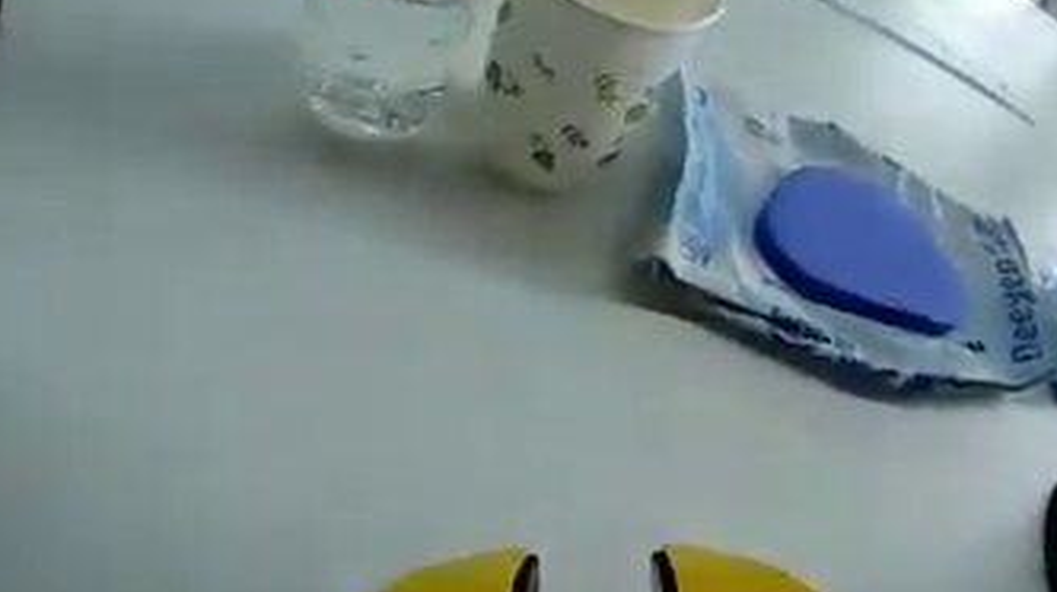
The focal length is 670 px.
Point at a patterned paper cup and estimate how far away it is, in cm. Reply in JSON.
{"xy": [593, 42], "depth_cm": 17.0}
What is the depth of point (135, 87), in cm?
18.7
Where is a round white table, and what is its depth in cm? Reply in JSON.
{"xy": [132, 393], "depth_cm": 13.6}
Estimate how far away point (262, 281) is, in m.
0.169
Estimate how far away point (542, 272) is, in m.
0.207
